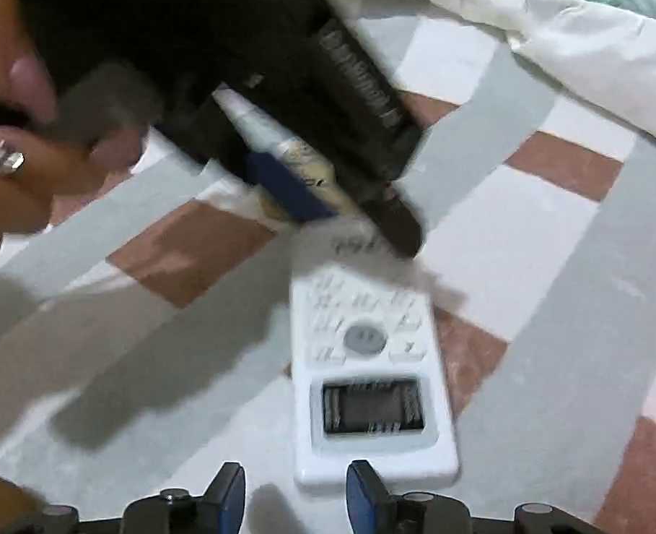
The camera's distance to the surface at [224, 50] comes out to 13.6 centimeters.
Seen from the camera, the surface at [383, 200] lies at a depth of 19.0 centimeters.
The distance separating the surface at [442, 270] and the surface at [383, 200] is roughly 8.4 centimeters.
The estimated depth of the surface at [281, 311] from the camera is 24.7 centimeters.
